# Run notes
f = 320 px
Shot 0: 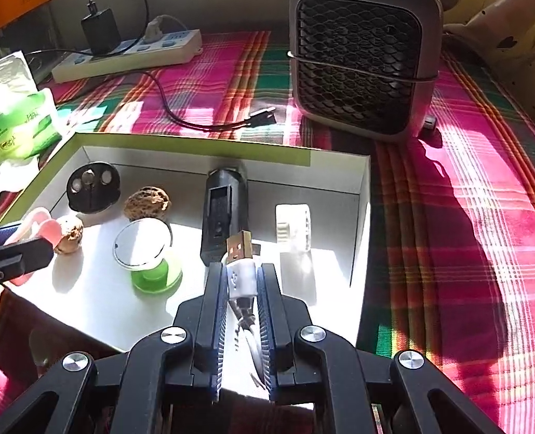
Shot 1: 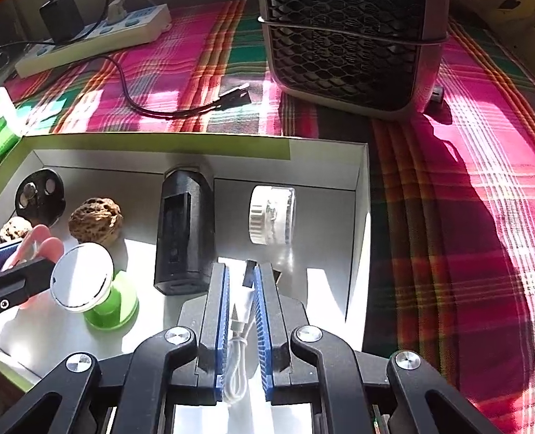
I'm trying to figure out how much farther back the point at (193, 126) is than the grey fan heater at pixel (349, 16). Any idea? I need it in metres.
approximately 0.069 m
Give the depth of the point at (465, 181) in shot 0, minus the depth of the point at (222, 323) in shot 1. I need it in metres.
0.130 m
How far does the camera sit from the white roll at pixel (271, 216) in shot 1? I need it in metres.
approximately 0.136 m
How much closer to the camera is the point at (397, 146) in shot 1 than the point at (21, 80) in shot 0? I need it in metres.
0.073 m
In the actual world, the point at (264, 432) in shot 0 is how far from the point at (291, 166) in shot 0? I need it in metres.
approximately 0.160 m
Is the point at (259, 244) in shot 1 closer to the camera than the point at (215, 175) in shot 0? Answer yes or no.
yes
